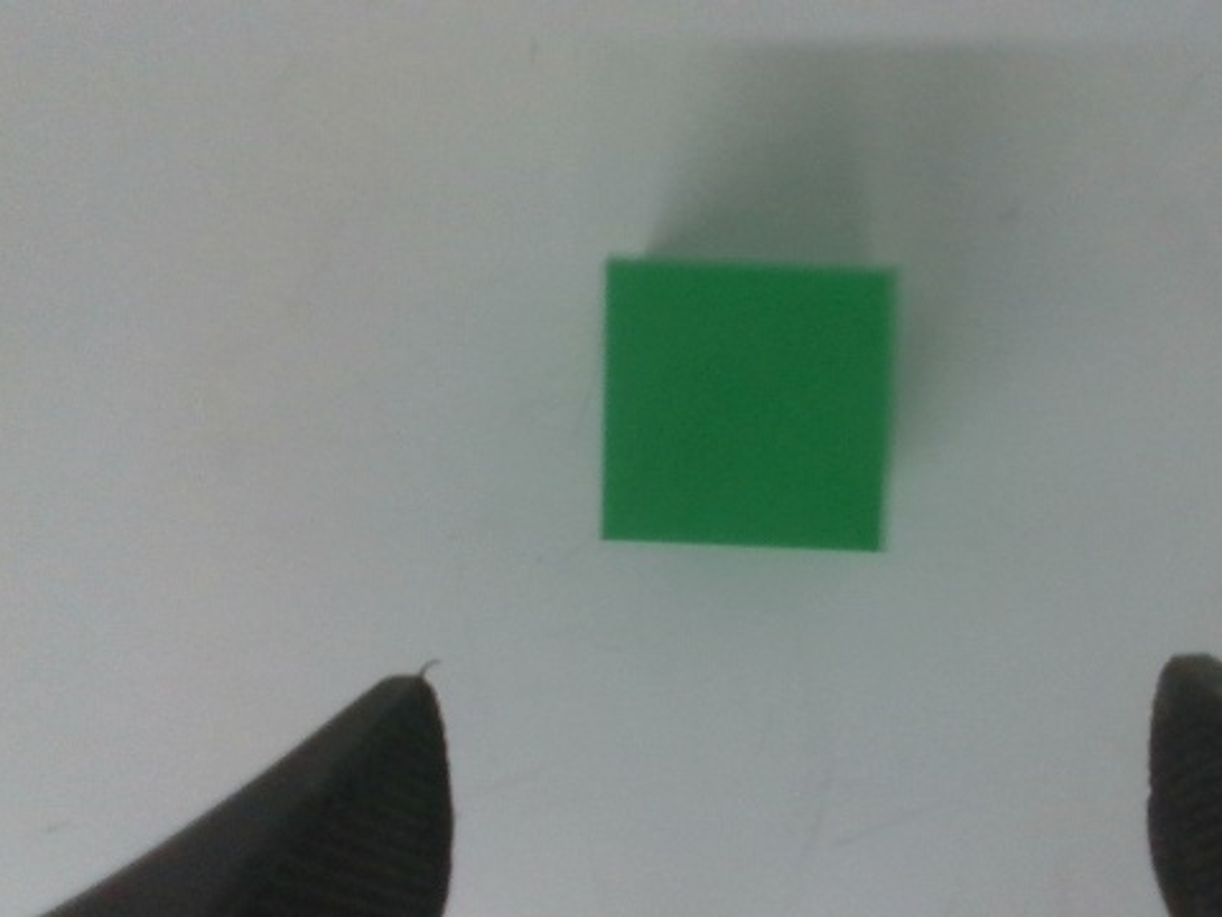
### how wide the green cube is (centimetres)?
4.8 centimeters.

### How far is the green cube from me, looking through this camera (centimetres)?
19.6 centimeters.

